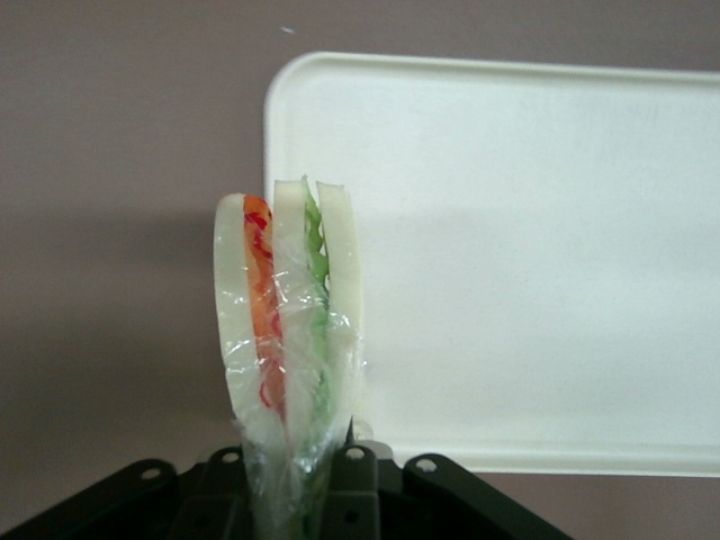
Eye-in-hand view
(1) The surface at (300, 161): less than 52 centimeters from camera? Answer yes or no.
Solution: Yes.
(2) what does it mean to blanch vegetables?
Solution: Boil briefly, then cool in ice water
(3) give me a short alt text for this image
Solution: A black gripper holds a plastic-wrapped sandwich at the edge of a white tray.
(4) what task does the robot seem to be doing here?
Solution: It seems to be moving a wrapped sandwich onto or off a tray.
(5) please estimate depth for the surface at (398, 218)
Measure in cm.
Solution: 28 centimeters.
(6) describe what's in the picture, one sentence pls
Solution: A sandwich with red-orange and green fillings, in clear wrap, is held upright between black gripper jaws, with an empty off-white tray to the right on a brownish-grey surface.
